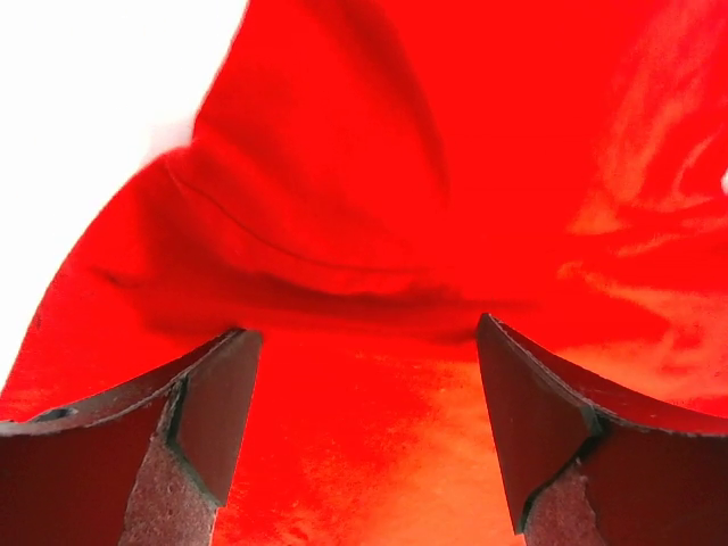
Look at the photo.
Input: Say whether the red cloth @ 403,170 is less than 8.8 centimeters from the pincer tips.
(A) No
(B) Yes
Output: (B)
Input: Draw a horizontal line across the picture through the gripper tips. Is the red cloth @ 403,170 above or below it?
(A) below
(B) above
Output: (B)
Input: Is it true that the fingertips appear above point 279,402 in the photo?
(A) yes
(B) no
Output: (A)
